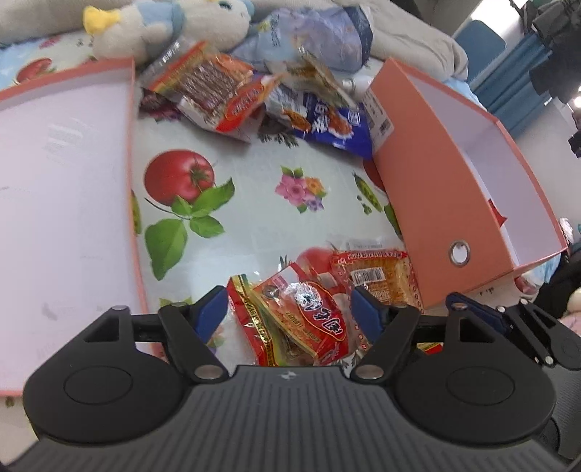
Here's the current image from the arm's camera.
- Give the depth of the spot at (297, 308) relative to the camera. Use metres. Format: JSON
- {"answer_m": 0.198}
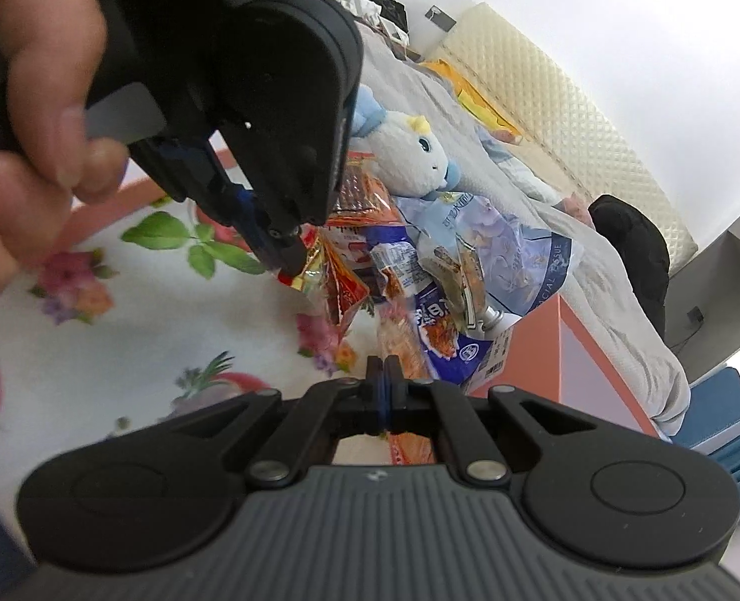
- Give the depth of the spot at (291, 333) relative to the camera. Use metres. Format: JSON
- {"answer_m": 0.253}
